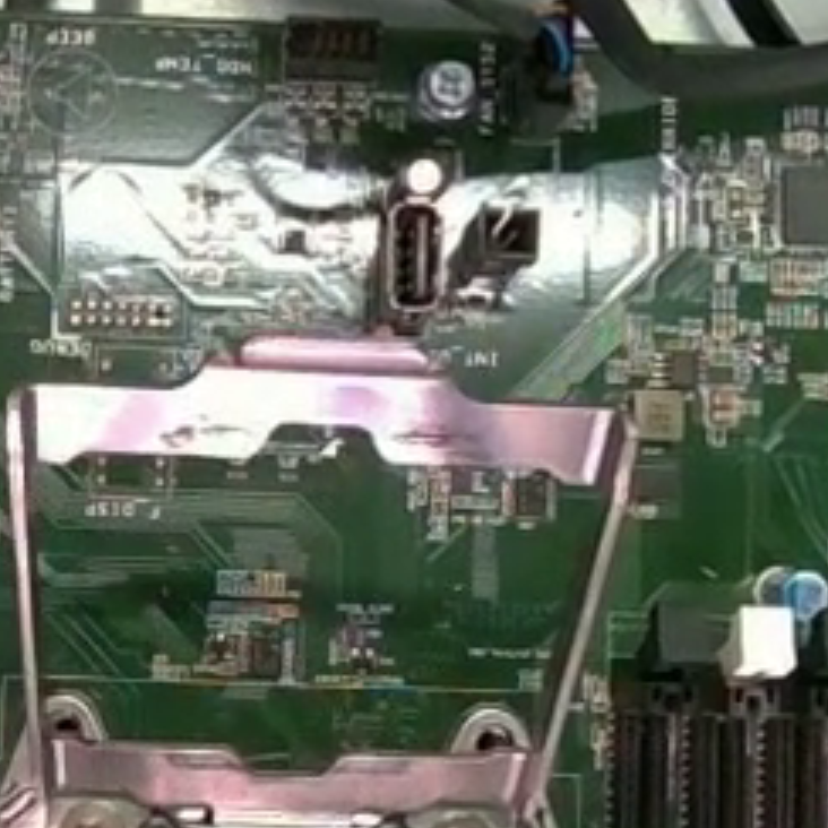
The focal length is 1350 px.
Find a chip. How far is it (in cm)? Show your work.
Pixel: (822, 198)
Edges: (821, 164), (821, 249)
Apparent span = 249 - 164 = 85 px
True span ≈ 1.2 cm
Distance = focal length × true span / apparent span = 1350 × 1.2 / 85 = 19.1 cm
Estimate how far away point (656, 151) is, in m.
0.184
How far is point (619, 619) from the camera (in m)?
0.179
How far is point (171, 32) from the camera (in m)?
0.182
